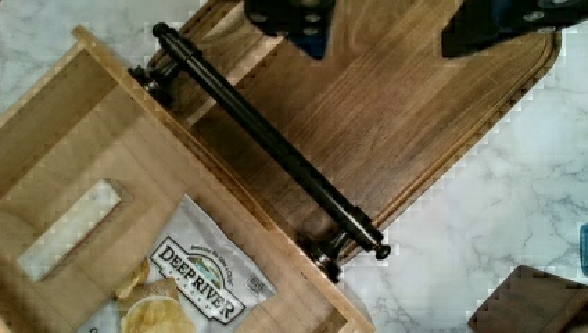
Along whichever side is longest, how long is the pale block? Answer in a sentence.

My estimate is 0.114 meters.

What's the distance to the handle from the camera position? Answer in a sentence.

I'd estimate 0.388 meters.

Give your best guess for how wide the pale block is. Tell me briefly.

About 0.029 meters, judging by the image.

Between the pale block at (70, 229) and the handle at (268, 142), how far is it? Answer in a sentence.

It's about 0.209 meters.

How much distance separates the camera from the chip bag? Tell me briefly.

Estimated at 0.403 meters.

